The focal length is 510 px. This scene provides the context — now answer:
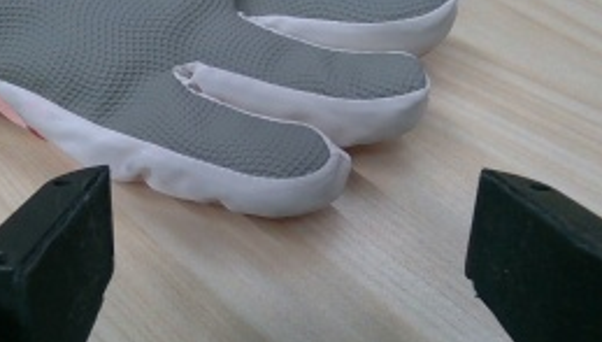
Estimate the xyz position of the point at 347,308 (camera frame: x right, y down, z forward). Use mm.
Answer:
(12, 35, 134)

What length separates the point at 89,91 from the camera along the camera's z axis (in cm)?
13.1

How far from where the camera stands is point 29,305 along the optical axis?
0.196 ft

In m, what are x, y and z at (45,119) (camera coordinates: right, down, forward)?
(-0.070, -0.014, 0.132)

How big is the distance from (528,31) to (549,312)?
13.0cm

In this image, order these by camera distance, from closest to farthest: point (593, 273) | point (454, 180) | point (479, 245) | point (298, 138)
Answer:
point (593, 273)
point (479, 245)
point (298, 138)
point (454, 180)

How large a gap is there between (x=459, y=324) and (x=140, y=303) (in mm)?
82

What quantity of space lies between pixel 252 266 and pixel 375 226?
36 mm

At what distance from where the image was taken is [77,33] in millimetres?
132

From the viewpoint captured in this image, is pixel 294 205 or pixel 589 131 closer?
pixel 294 205

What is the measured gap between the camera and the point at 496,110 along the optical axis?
0.543ft

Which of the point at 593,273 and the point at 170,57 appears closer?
the point at 593,273

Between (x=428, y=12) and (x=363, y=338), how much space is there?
9.2 cm

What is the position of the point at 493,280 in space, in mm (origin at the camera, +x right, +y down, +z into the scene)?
(33, 19, 93)

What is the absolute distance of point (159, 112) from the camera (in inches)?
5.13

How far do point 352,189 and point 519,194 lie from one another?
68mm

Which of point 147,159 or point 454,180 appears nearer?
point 147,159

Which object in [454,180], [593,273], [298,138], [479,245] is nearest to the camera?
[593,273]

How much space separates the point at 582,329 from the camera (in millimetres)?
74

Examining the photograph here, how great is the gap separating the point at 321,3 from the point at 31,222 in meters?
0.109

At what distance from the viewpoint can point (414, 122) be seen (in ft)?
0.460

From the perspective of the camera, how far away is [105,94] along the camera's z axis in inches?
5.17

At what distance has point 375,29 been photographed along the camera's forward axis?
0.148 meters
